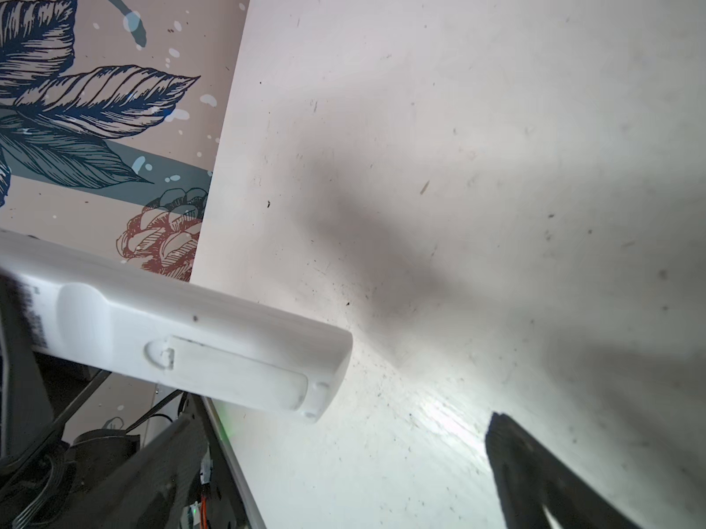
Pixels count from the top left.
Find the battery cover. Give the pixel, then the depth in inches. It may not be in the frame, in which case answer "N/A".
(238, 371), 4.8 in
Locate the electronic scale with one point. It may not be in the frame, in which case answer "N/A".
N/A
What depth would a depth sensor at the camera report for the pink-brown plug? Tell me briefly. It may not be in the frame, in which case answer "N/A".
N/A
